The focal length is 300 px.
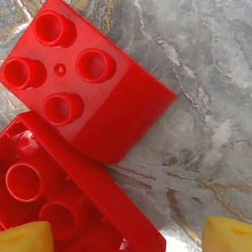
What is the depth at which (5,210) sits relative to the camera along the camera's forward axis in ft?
0.31

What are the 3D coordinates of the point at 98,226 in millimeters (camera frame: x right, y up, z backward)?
(-9, -32, -93)

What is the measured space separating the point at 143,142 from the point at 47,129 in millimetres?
34

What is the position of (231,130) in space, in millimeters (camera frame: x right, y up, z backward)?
(36, -1, -99)

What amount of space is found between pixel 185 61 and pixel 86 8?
0.04m

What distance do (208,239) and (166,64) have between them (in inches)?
2.23

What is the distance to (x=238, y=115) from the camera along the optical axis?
9.8 cm

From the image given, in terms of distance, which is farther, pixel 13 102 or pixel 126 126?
pixel 13 102

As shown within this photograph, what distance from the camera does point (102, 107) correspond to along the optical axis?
8.7 centimetres

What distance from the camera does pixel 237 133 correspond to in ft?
0.33

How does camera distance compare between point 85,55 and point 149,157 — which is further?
point 149,157

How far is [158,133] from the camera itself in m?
0.10

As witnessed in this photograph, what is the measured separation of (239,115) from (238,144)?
10 mm

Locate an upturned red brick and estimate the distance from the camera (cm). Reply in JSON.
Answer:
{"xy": [70, 215], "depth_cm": 9.3}

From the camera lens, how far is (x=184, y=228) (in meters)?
0.11

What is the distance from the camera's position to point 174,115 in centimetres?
10.2

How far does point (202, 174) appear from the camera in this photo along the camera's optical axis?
0.339 ft
